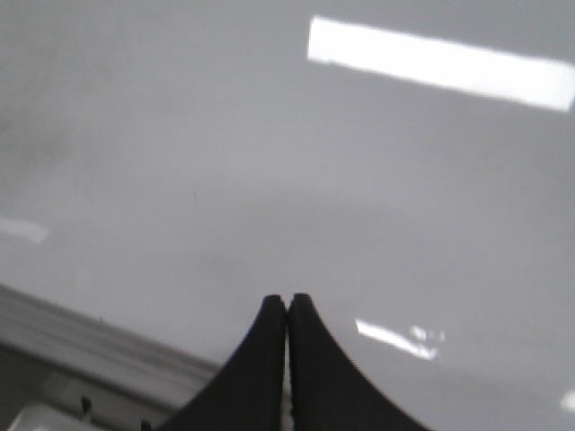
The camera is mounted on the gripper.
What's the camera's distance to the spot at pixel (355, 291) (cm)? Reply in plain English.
The range from the camera to the spot at pixel (355, 291) is 16.4 cm.
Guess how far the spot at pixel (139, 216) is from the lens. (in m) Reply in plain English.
In camera coordinates, the spot at pixel (139, 216) has a depth of 0.176 m.
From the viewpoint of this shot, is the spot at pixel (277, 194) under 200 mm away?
Yes.
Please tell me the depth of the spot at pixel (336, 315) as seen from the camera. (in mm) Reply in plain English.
The spot at pixel (336, 315) sits 164 mm from the camera.
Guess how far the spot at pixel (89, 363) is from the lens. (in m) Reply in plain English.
From where the picture was taken, the spot at pixel (89, 363) is about 0.167 m away.
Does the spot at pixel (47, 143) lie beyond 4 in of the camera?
Yes.
